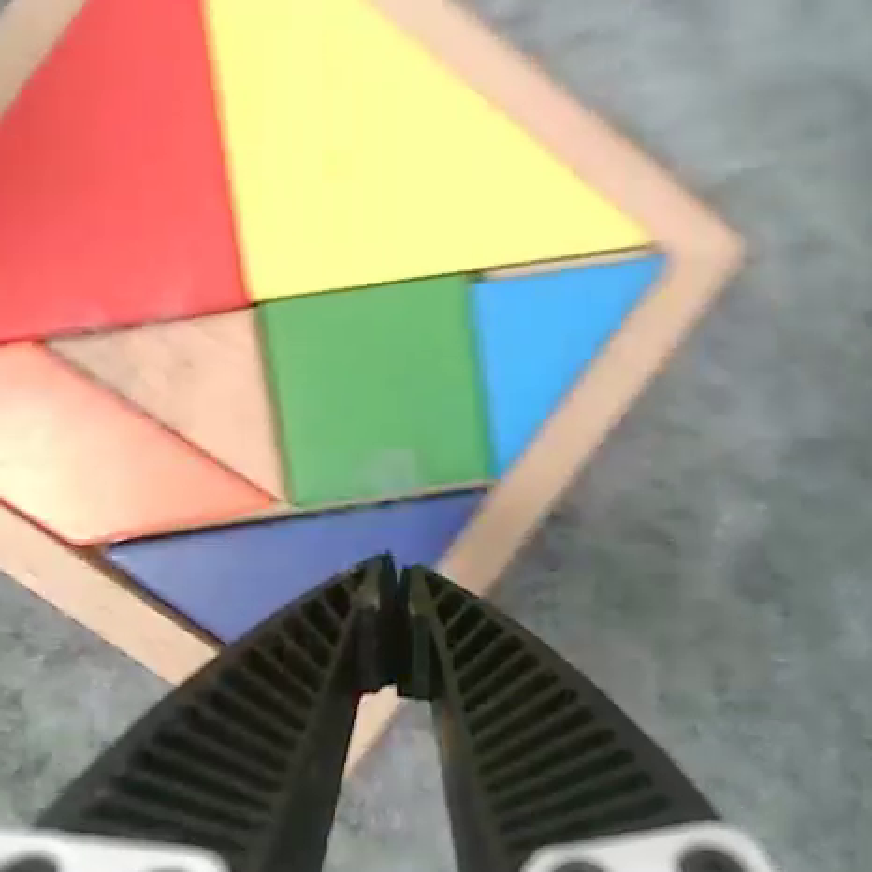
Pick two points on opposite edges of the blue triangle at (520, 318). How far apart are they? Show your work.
Real span ≈ 2.3 cm
Opposite edges: (476, 284), (582, 367)
Apparent span = √((582 - 476)² + (367 - 284)²) = 135 px
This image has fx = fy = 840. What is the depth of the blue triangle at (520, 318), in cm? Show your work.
Depth = focal length × real span / apparent span = 840 × 2.3 / 135 = 14.3 cm
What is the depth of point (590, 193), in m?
0.143
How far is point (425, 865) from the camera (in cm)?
16.2
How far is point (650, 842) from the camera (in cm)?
7.6
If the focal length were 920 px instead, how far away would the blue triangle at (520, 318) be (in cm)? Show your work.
Depth = focal length × real span / apparent span = 920 × 2.3 / 135 = 15.7 cm
